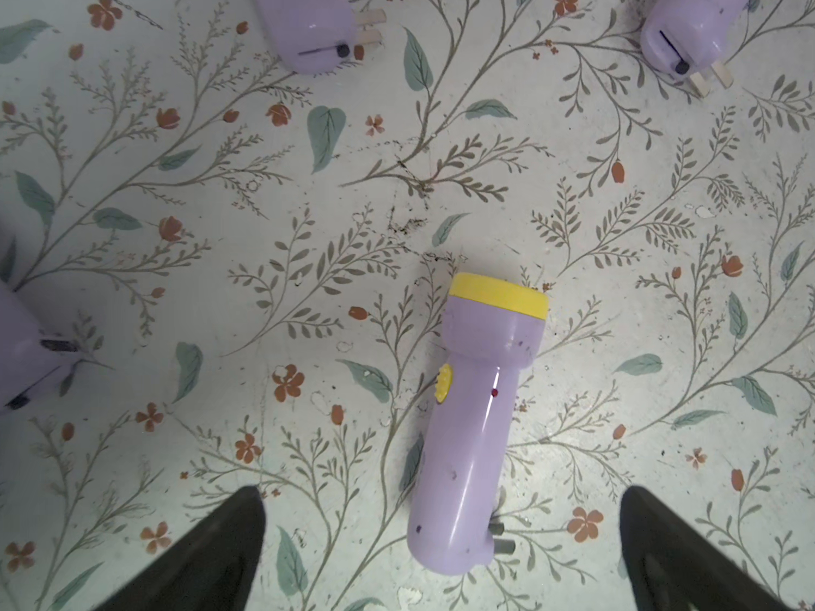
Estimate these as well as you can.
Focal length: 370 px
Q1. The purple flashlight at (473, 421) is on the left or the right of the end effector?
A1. Right, that's it.

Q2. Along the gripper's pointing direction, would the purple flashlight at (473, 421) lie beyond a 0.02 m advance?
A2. yes

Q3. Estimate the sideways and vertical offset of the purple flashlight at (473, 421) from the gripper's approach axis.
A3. Move the gripper 0.010 m to the right and 0.026 m down.

